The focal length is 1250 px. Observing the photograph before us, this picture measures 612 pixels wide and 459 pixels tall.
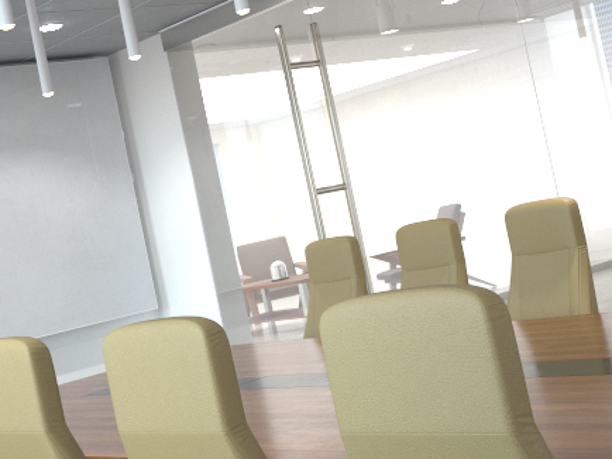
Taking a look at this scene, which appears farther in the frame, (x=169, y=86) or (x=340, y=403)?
(x=169, y=86)

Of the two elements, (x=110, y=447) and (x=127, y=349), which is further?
(x=110, y=447)

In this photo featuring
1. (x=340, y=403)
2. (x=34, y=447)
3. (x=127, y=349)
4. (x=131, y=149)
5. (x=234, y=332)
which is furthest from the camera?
(x=131, y=149)

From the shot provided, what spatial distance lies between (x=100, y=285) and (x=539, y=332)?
696cm

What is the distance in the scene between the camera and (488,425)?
2.15m

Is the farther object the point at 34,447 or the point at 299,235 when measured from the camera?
the point at 299,235

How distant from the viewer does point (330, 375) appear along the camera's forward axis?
244 cm

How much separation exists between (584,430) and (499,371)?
120cm

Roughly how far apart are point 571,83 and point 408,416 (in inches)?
246

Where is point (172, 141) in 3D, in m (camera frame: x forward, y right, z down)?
(11.63, -1.25, -0.82)

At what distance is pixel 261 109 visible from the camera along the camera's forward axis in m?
10.6

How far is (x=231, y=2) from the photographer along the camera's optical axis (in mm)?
10585

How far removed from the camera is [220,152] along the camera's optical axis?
11070 mm

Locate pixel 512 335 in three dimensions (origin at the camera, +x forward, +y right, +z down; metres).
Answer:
(2.16, 0.35, 0.18)

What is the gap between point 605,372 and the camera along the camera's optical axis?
401 centimetres

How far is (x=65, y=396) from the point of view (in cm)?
655

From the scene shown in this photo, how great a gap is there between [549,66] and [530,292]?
2418 millimetres

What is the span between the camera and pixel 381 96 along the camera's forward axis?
9499mm

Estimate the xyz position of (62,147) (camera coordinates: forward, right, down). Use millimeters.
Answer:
(11513, -2259, -766)

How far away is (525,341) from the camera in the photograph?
16.7 feet

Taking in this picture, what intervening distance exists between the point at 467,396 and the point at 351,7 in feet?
25.1

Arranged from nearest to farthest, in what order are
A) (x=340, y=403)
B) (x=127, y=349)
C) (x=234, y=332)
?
(x=340, y=403), (x=127, y=349), (x=234, y=332)

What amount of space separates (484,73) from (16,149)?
460 centimetres
